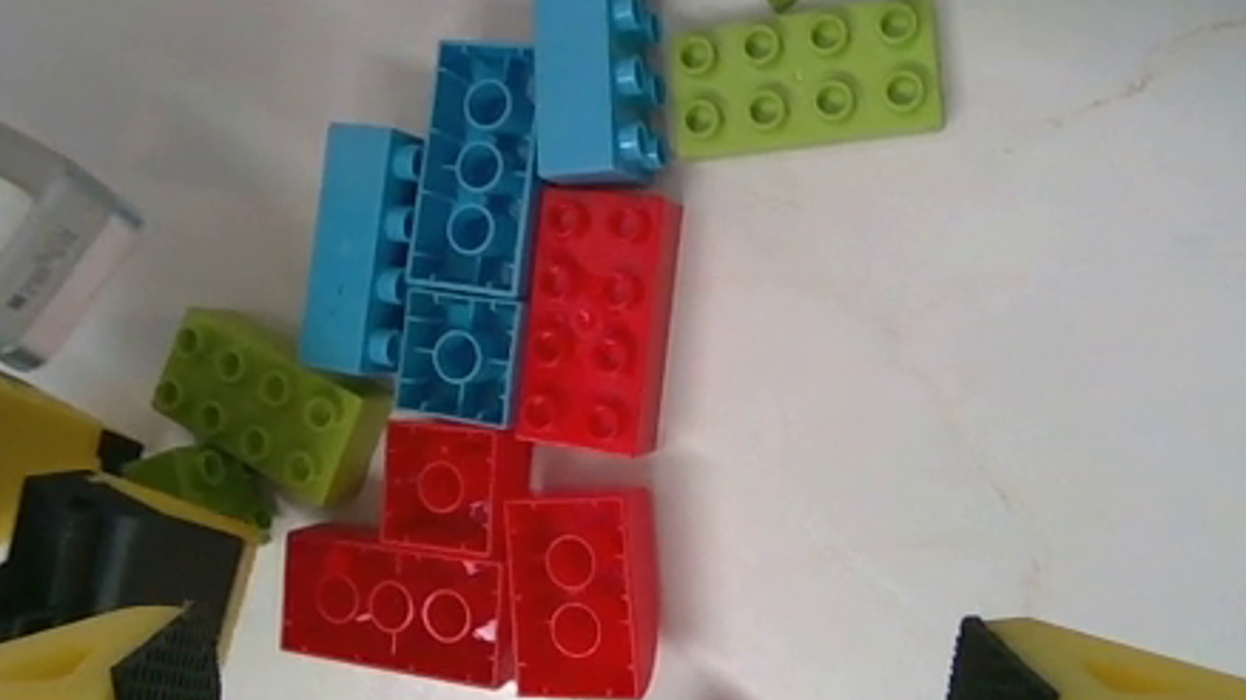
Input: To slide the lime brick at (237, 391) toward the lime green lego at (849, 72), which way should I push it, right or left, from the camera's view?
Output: Right
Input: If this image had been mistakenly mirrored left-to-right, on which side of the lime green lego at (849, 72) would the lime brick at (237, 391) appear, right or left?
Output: Right
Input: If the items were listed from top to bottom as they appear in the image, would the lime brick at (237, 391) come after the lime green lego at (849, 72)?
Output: Yes
